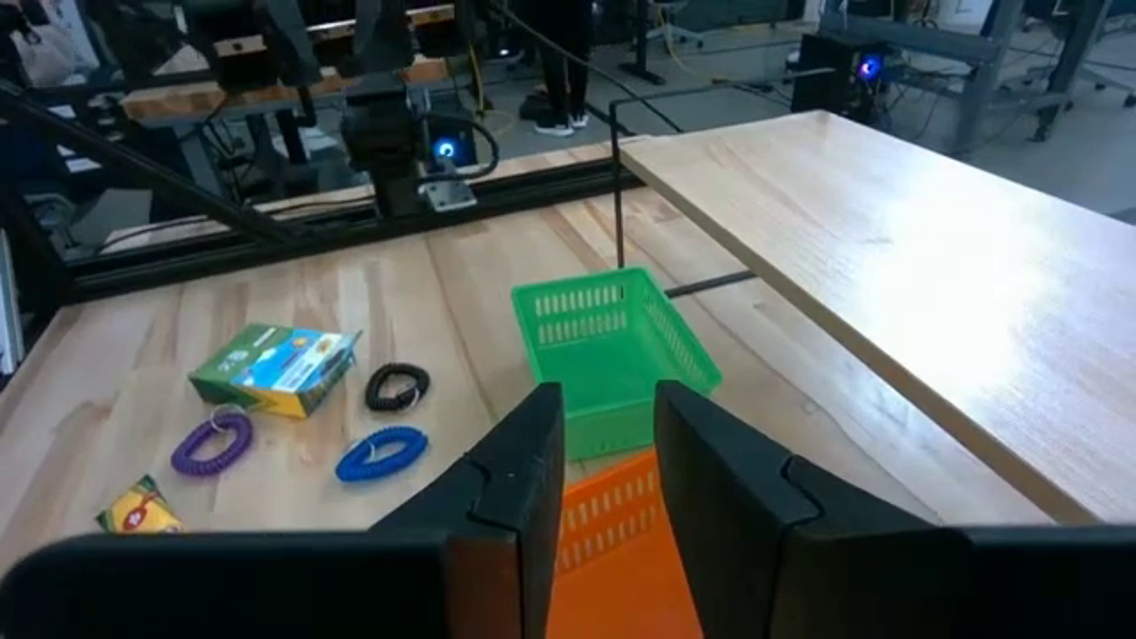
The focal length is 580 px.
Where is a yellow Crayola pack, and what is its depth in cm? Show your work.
Position in the image: (274, 371)
Edge pixels: (206, 362), (340, 377)
Span in pixels = √((340 - 206)² + (377 - 362)²) = 135 px
True span ≈ 10.5 cm
Distance from the camera = focal length × true span / span in pixels = 580 × 10.5 / 135 = 45.1 cm
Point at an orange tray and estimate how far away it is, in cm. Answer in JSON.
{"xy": [622, 595], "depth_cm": 30.2}
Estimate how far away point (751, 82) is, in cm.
390.8
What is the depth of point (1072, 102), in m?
3.412
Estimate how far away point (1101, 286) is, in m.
0.264
